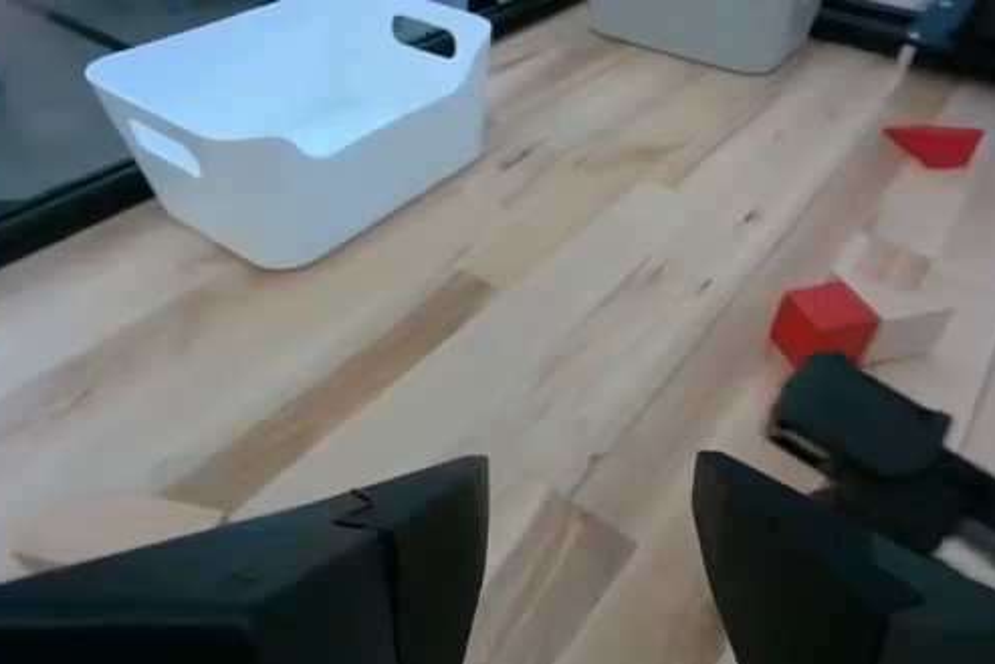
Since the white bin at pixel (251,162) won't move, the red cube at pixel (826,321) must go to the left in the image to meet it.
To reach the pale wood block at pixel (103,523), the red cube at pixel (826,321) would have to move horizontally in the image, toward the left.
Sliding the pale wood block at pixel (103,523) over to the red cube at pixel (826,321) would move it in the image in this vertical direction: up.
